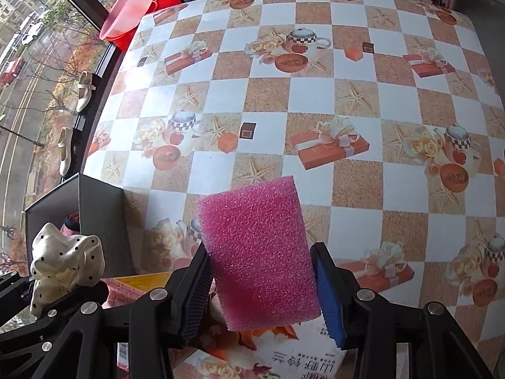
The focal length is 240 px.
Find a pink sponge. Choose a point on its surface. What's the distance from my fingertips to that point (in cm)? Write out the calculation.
Where the fingertips would meet: at (264, 252), depth ~ 12.9 cm
Pink sponge: at (252, 228), depth ~ 10.4 cm
Forward = object depth - fingertip depth = 10.4 - 12.9 = -2.5 cm
Right of the fingertips ~ -0.6 cm
Down from the fingertips ~ -1.8 cm
Total distance = sqrt(forward**2 + right**2 + down**2) = sqrt((-2.5)**2 + (-0.6)**2 + (-1.8)**2) = 3.1 cm
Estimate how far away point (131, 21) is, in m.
0.83
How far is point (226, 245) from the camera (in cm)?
10.6
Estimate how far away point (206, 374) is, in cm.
26.0
